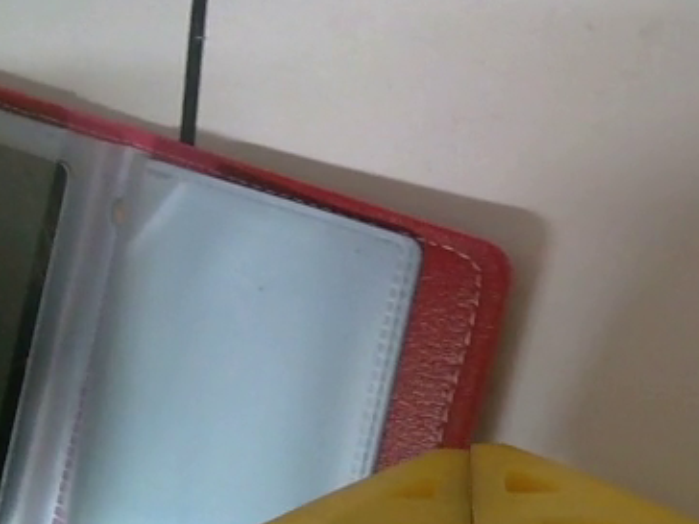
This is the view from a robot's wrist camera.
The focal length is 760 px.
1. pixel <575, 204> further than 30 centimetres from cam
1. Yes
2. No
2
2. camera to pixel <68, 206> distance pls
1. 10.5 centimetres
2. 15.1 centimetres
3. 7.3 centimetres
2
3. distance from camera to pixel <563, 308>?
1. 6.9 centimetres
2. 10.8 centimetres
2
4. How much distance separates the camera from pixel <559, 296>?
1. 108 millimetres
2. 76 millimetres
1
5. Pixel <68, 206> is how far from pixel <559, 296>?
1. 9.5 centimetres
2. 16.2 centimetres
1
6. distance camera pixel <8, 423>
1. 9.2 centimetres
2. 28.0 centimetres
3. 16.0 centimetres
3
